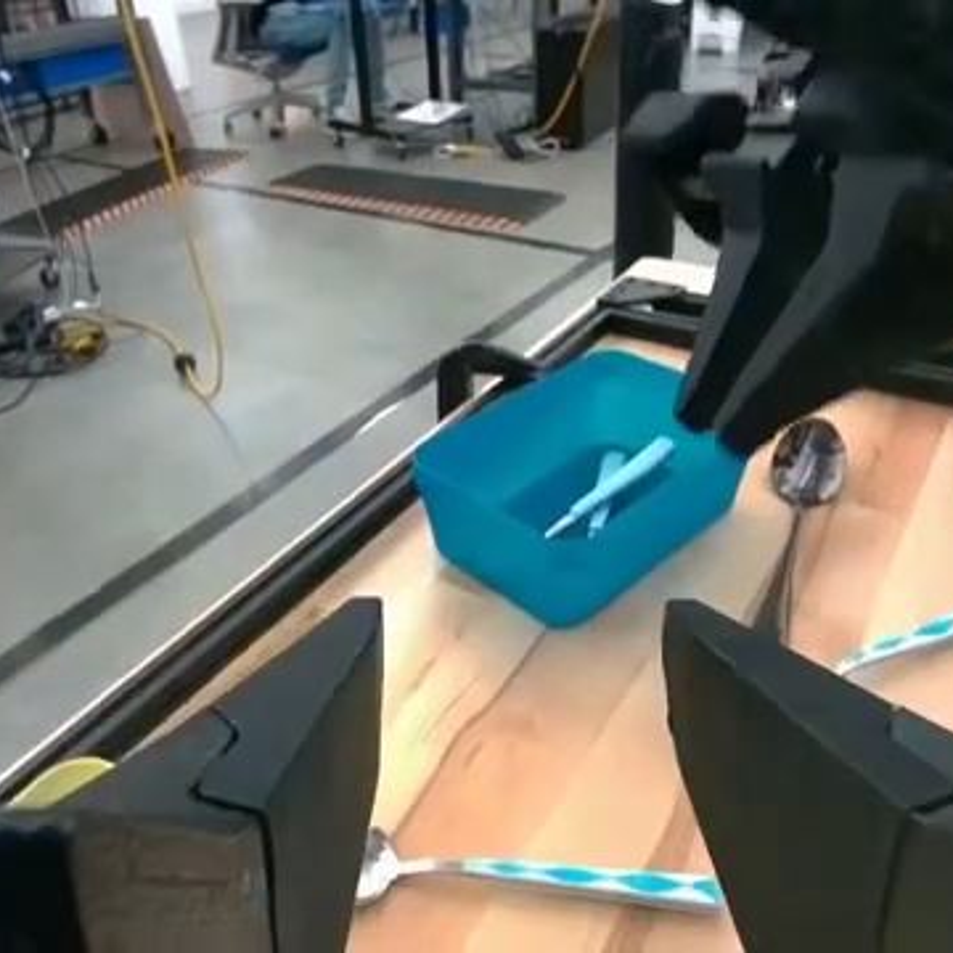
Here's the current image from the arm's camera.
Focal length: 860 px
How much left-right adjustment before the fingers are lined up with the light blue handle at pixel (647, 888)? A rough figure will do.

7 cm to the right.

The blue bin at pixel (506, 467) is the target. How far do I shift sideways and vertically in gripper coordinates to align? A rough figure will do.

3 cm to the right, 12 cm down.

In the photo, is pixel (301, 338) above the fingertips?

Yes.

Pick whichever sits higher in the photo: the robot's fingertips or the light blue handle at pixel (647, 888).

The robot's fingertips.

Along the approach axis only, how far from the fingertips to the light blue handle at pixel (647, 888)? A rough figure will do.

16 cm.

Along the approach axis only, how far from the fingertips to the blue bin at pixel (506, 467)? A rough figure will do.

42 cm.

